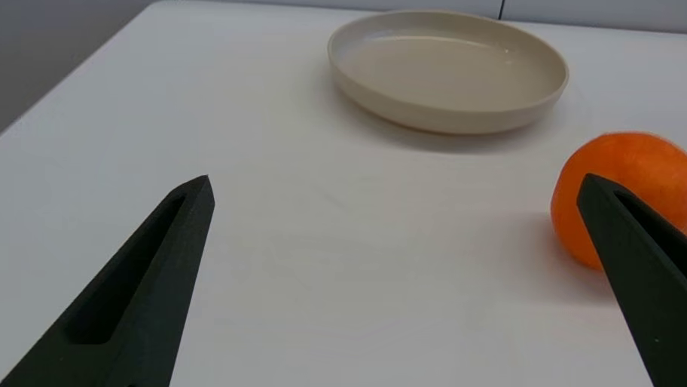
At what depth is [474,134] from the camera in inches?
15.29

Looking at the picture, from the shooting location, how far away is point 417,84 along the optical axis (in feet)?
1.447

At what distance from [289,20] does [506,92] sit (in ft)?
0.889

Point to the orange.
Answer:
[636, 180]

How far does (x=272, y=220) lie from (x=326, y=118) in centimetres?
12.9

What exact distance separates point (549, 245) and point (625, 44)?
377mm

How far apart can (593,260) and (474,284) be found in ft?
0.222

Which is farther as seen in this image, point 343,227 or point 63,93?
point 63,93

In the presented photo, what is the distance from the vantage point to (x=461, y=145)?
1.235 feet

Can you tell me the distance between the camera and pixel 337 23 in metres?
0.569

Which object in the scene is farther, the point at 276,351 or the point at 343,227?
the point at 343,227

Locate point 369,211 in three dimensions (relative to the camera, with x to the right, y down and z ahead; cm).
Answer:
(1.7, 1.2, 31.6)

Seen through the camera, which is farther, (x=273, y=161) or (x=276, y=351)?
(x=273, y=161)

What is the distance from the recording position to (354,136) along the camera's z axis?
384mm

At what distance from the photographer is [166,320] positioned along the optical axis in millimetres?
87

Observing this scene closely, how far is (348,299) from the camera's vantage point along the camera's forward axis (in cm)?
26.0

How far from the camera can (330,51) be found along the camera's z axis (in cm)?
42.7

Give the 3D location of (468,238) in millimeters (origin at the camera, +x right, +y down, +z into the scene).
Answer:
(77, 28, 298)
